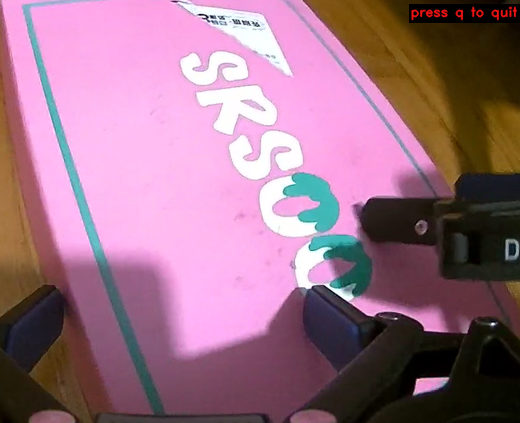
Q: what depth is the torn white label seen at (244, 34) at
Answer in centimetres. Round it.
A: 24
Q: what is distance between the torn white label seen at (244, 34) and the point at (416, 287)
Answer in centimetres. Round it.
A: 16
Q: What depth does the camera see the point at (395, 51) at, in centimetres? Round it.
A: 40
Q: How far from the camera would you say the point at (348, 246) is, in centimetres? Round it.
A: 19
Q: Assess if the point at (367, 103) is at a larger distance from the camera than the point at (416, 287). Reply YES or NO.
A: YES
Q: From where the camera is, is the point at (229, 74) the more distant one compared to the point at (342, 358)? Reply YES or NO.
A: YES
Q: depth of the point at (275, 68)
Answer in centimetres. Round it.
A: 23
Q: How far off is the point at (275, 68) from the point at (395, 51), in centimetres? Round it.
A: 22
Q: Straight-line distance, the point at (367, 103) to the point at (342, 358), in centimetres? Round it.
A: 16
